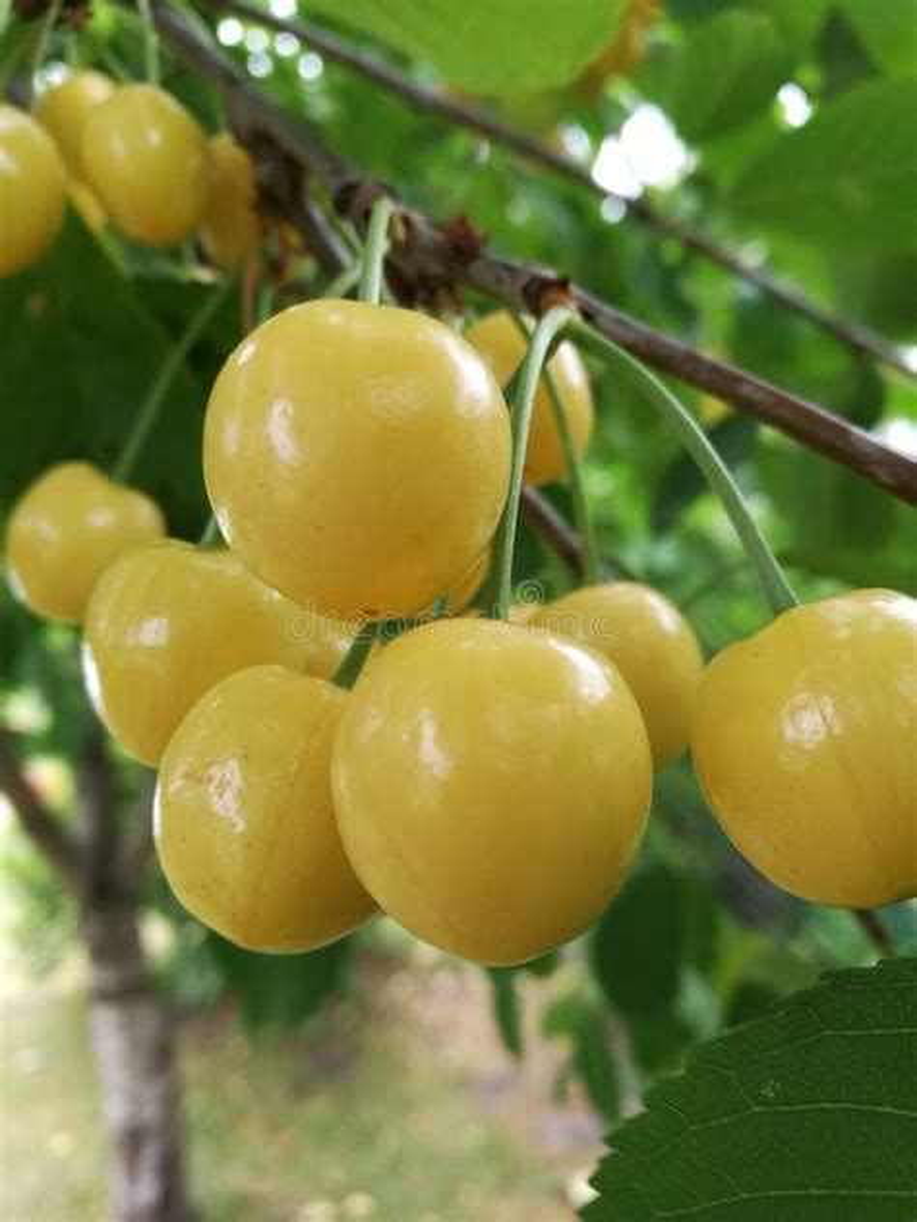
Operator: Hey, how wide's the yellow cherry at [490, 785]?
Robot: 21 millimetres
Operator: How long is the pale yellow cherry at [258, 814] in actual size?
Robot: 21 millimetres
Operator: If you measured straight from the pale yellow cherry at [258, 814] to the cherry stem at [519, 459] with a ruler, what would you get?
Robot: 32 millimetres
Operator: Checking: how far is the pale yellow cherry at [258, 814] from my camera right now?
Robot: 133 millimetres
